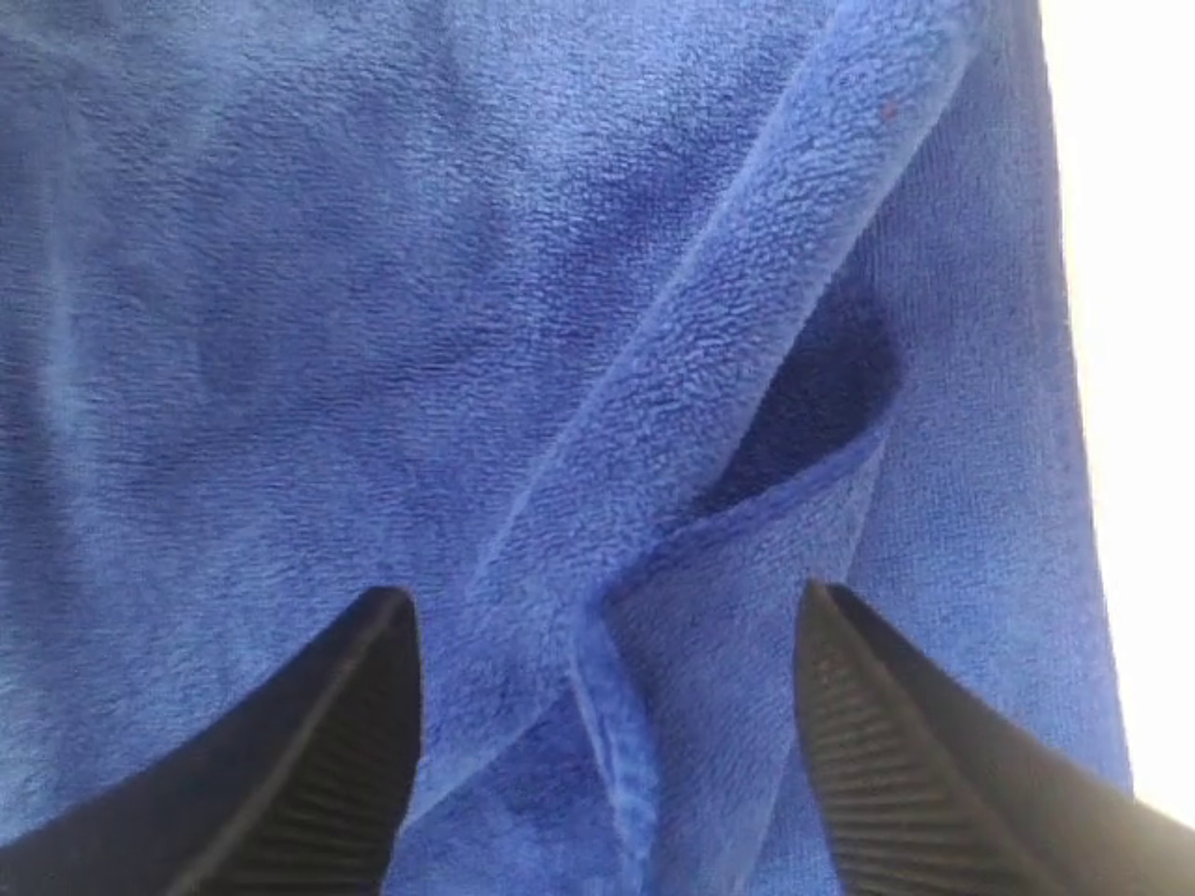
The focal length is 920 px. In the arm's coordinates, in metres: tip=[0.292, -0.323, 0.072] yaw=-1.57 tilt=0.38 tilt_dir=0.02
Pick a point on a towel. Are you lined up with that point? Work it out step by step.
Towel: pixel (590, 325)
Spot straight below the gripper: (605, 597)
Offset right in the picture ≈ -0.003 m
Offset up in the picture ≈ 0.046 m
Picture right, in the arm's axes = (cos(yaw), sin(yaw)) = (cos(-1.57), sin(-1.57)) = (0.001, -1.000)
Picture up, in the arm's axes = (-sin(yaw), cos(yaw)) = (1.000, 0.001)
Move = offset right × picture right + offset up × picture up = -0.003 × (0.001, -1.000) + 0.046 × (1.000, 0.001) = (0.046, 0.003) m
New position = tip + move = (0.292, -0.323) + (0.046, 0.003) = (0.338, -0.320) m
Distance to move = √(0.046² + 0.003²) = 0.046 m
Lined up (within 0.02 m)? 0.046 ≥ 0.02, so no
